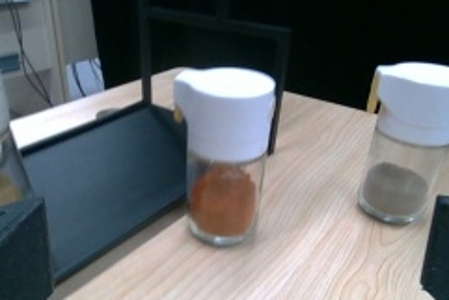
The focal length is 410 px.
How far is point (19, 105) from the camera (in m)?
2.126
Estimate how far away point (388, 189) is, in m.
0.351
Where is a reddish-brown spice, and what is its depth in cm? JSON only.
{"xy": [222, 200], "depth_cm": 30.8}
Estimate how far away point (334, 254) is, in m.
0.333
